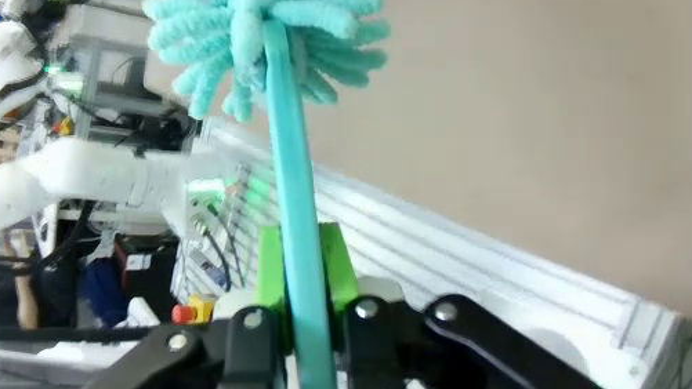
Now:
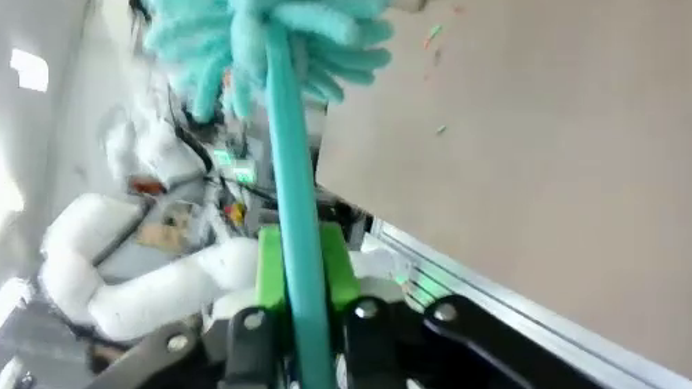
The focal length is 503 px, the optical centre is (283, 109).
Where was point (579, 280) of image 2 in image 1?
[409, 158]
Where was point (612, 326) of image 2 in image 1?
[446, 200]
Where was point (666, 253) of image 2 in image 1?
[498, 128]
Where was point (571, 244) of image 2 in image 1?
[399, 124]
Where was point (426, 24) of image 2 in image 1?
out of view
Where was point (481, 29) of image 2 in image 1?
out of view
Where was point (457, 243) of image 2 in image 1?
hidden
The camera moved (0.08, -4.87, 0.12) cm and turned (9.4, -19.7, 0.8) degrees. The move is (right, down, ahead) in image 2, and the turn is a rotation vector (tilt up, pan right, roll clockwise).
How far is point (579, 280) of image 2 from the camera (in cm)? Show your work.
In image 1: (409, 158)
Lens distortion: too large to triangulate
Depth by eye ≈ 45.4 cm
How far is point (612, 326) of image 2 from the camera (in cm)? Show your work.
In image 1: (446, 200)
Lens distortion: too large to triangulate
Depth by eye ≈ 38.3 cm
